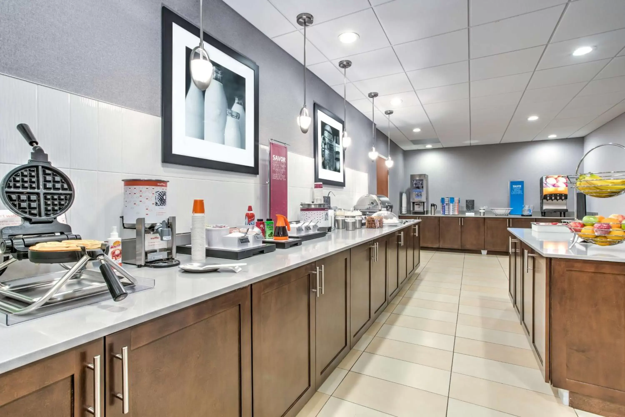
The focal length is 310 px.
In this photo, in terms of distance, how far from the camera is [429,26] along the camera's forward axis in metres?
2.69

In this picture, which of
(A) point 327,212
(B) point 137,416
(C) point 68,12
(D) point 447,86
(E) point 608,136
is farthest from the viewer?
(E) point 608,136

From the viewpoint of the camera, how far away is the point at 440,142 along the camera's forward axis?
24.8ft

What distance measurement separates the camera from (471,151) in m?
8.04

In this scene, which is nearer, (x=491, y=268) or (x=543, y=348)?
(x=543, y=348)

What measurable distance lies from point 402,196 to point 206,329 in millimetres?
7758

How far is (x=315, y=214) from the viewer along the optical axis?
2855 mm

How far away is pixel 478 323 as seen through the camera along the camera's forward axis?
9.90ft

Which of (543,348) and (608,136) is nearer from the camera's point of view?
(543,348)

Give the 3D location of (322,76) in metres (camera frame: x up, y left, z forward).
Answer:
(1.60, -0.12, 3.71)

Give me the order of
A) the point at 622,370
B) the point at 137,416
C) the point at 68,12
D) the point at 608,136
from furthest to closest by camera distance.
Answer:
the point at 608,136
the point at 622,370
the point at 68,12
the point at 137,416

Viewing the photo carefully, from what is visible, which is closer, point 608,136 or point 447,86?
point 447,86

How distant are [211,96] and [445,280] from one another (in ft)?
13.7

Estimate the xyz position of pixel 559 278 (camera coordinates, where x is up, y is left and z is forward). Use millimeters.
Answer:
(-414, -1456, 1796)

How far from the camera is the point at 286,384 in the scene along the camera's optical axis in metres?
1.51

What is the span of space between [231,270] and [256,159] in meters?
1.41

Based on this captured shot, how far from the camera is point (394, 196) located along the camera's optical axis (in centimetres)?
750

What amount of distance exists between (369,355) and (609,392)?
1.39m

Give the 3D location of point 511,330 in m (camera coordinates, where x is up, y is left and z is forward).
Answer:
(-1.15, -1.88, 2.87)

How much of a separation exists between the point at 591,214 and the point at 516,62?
15.8 feet

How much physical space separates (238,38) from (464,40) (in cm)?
209

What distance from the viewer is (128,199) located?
1481 mm

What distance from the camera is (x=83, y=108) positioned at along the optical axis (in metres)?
1.45
